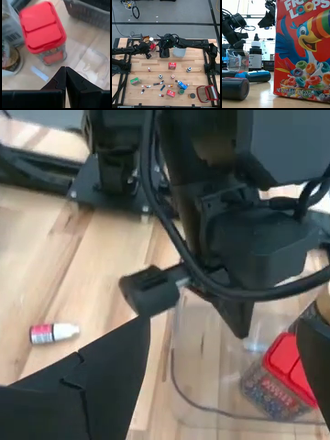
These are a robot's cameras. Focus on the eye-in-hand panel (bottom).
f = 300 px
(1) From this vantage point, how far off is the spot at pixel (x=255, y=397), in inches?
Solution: 11.8 in
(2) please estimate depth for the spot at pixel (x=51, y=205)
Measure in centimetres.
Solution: 47.1 cm
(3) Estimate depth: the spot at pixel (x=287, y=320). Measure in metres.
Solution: 0.388 m
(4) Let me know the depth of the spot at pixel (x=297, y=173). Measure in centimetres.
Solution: 14.4 cm
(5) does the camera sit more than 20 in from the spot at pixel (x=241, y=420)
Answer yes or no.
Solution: no
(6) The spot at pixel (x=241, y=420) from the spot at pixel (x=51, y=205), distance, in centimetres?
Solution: 39.7 cm
